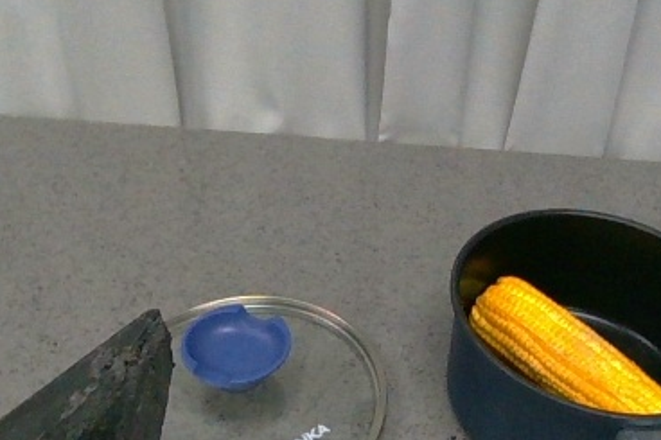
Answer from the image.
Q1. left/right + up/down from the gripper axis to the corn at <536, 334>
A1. 7.2 cm right, 20.9 cm down

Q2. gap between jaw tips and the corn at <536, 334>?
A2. 33.3 cm

